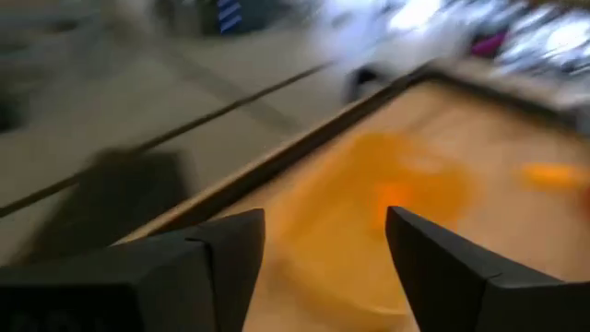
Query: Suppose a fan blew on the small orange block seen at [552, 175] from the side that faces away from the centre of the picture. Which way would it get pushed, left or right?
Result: Left
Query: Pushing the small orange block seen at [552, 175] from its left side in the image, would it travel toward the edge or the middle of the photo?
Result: The edge
